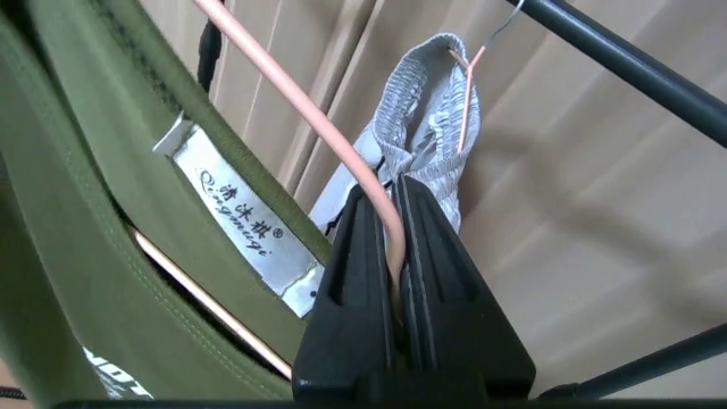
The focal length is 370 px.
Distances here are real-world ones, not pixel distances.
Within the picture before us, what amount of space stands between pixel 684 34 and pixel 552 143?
0.603 ft

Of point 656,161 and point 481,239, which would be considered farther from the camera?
point 481,239

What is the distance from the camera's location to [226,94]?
93.4 cm

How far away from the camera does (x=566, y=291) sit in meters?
0.63

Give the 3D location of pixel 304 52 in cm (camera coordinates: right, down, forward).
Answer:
(-10.7, -29.2, 70.0)

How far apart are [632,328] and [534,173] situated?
0.30 m

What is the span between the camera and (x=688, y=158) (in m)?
0.45

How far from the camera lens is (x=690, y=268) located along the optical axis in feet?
1.67

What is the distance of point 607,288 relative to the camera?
0.59 metres

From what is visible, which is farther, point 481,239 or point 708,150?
point 481,239

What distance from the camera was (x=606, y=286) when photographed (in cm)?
58.6

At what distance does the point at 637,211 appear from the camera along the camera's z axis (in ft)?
1.68

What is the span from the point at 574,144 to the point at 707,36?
17.4 centimetres

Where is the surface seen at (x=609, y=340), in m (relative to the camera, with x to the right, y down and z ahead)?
(0.425, 0.230, 0.629)

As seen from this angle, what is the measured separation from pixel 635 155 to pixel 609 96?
0.09m

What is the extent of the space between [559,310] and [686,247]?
0.736 ft

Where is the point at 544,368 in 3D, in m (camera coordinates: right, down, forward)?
(0.368, 0.326, 0.738)

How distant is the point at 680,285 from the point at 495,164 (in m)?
0.31

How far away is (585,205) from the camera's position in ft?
1.80

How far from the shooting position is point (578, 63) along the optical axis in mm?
476

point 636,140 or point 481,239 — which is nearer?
point 636,140
